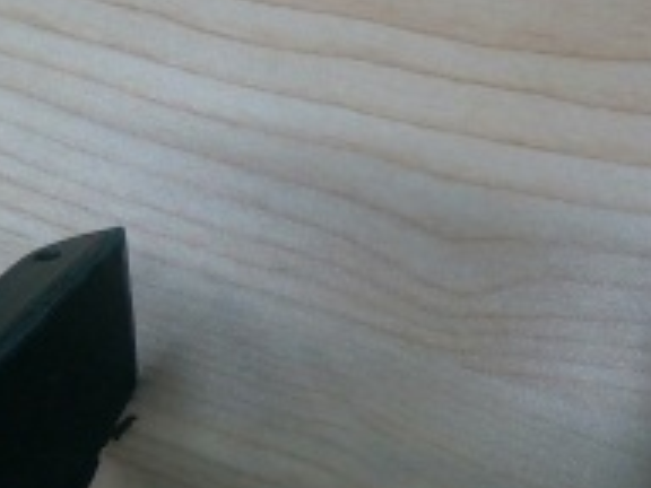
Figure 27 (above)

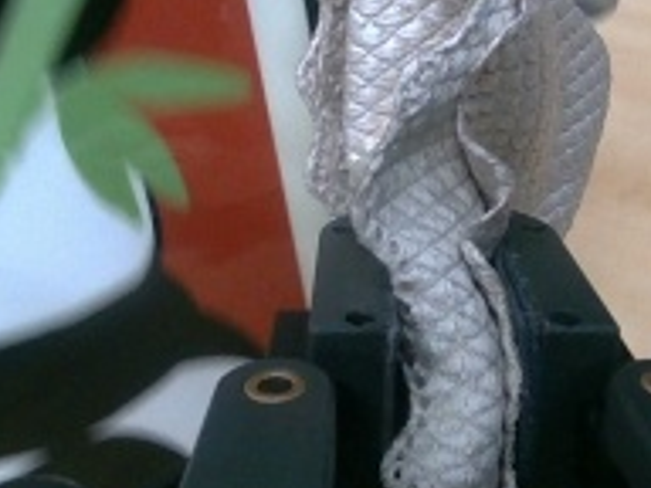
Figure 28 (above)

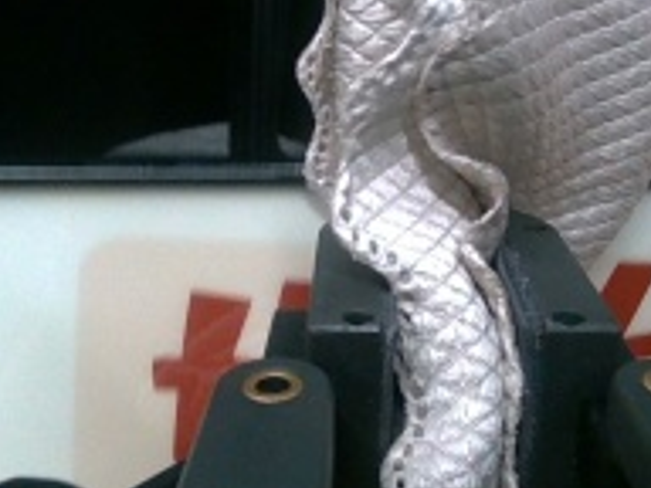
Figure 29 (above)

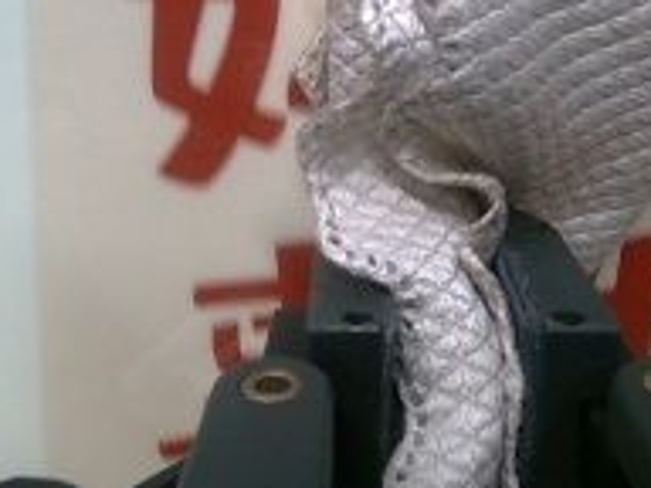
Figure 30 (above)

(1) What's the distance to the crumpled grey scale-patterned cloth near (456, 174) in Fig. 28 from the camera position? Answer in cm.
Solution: 9.3cm
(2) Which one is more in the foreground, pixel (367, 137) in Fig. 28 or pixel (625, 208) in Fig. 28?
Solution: pixel (367, 137) in Fig. 28
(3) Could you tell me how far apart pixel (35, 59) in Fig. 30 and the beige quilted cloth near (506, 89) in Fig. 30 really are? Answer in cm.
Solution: 5.9cm
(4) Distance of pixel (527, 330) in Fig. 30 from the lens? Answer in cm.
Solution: 7.9cm
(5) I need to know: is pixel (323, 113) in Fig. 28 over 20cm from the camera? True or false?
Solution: false
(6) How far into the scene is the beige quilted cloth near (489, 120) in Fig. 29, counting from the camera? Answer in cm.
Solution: 9.0cm
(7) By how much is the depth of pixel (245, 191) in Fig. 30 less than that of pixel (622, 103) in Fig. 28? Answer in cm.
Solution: 19.2cm
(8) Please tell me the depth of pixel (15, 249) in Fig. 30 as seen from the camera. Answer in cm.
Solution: 10.2cm
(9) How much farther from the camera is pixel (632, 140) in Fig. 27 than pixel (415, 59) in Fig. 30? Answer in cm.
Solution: 3.7cm
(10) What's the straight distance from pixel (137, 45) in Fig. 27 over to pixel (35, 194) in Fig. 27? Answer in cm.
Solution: 3.3cm
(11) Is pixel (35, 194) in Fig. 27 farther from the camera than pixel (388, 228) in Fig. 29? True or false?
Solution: true
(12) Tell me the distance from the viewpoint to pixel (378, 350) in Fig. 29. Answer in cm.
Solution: 7.7cm
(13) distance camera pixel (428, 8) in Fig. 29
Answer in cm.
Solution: 8.1cm
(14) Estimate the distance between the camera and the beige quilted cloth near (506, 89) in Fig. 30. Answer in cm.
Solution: 8.5cm
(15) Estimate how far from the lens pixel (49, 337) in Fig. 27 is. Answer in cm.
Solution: 7.0cm
